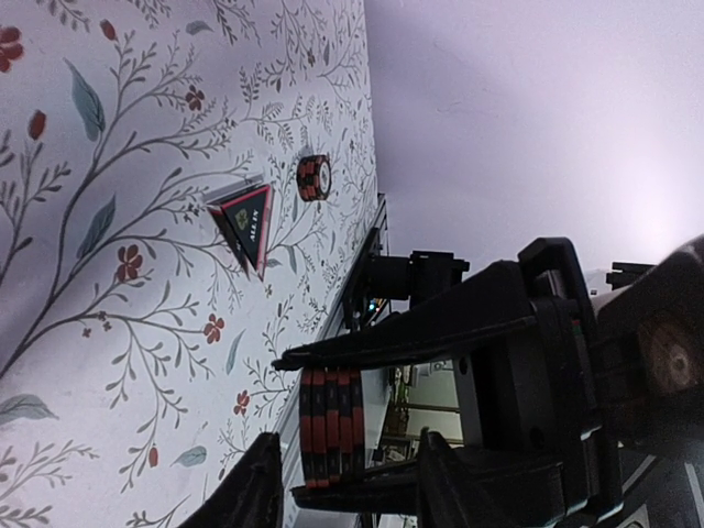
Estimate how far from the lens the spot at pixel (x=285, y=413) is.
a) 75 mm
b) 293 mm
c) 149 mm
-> b
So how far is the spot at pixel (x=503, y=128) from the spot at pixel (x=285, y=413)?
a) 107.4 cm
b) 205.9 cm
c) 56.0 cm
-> c
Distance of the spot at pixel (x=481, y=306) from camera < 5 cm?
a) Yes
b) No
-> b
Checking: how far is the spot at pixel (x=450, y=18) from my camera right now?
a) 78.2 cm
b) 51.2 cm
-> b
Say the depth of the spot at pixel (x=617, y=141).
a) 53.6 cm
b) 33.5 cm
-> a
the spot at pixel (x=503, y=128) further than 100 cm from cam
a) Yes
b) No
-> b
